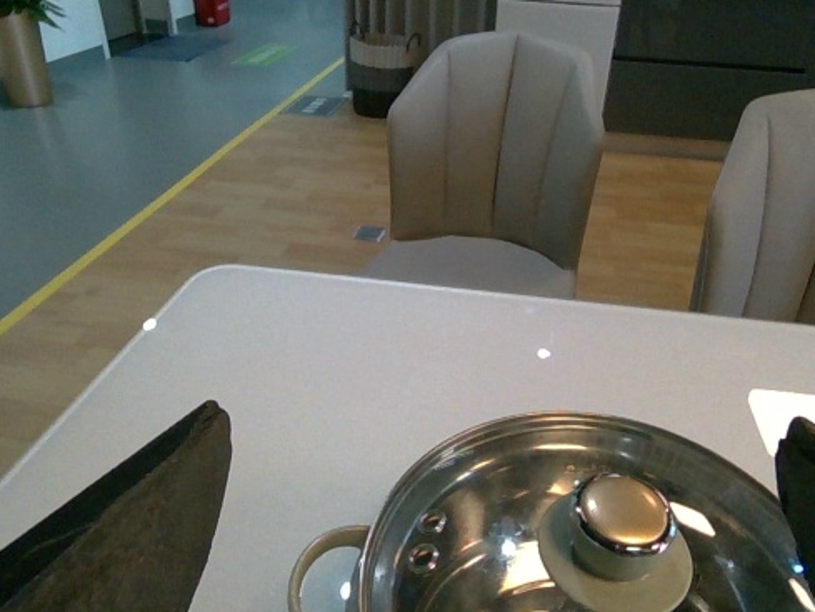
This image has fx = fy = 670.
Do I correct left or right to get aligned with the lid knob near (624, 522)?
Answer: Right, as far as I can tell.
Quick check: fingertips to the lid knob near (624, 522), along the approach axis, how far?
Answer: The lid knob near (624, 522): 12.0 cm.
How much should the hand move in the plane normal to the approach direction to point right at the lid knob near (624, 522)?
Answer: Move the gripper 7.0 cm right and 15.9 cm down.
